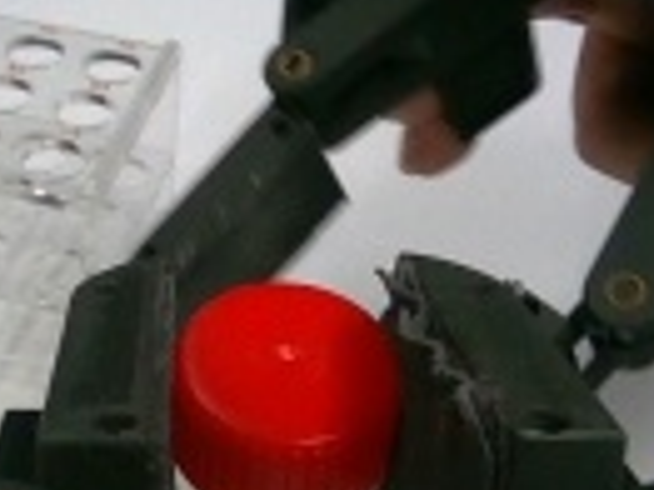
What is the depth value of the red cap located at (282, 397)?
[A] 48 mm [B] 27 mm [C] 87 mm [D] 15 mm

[C]

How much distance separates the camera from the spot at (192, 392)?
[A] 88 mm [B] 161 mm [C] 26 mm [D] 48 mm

[A]

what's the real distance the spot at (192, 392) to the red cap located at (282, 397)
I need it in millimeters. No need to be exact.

8 mm

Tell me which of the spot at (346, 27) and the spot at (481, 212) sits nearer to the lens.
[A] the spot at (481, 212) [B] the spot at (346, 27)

[B]

